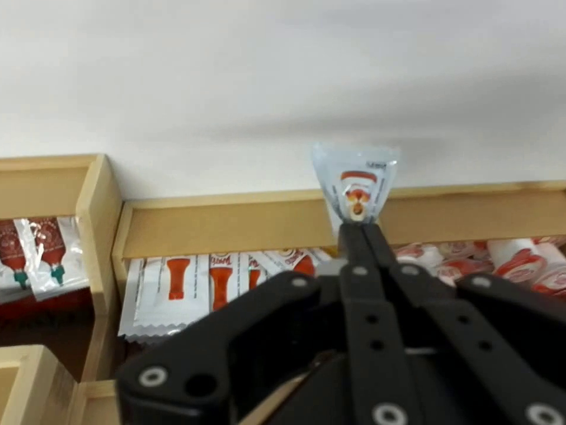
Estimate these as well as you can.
What depth does the camera see the point at column 553, row 312 at?
Options: 0.03 m | 0.11 m | 0.05 m | 0.07 m
Answer: 0.11 m
Estimate the distance that separates the sauce packet @ column 356, row 180 and the point at column 553, row 312.
Options: 0.13 m | 0.08 m
Answer: 0.08 m
Estimate how far the point at column 457, row 292 lies from the point at column 367, row 77 in the physical scene.
Options: 0.17 m | 0.24 m
Answer: 0.17 m
Which one is closer up, the point at column 98, row 141 or the point at column 24, row 401?
Options: the point at column 98, row 141 | the point at column 24, row 401
Answer: the point at column 24, row 401
Could you tell me how far apart the point at column 24, row 401 and the point at column 98, row 141 really are?
Options: 0.09 m | 0.05 m | 0.29 m | 0.16 m
Answer: 0.16 m
Of the sauce packet @ column 356, row 180 and the point at column 367, row 77, which has the smaller depth?
Options: the point at column 367, row 77 | the sauce packet @ column 356, row 180
Answer: the sauce packet @ column 356, row 180
Can you see whether the point at column 457, row 292 or the point at column 159, row 189 is farther from the camera?
Options: the point at column 457, row 292 | the point at column 159, row 189
Answer: the point at column 159, row 189
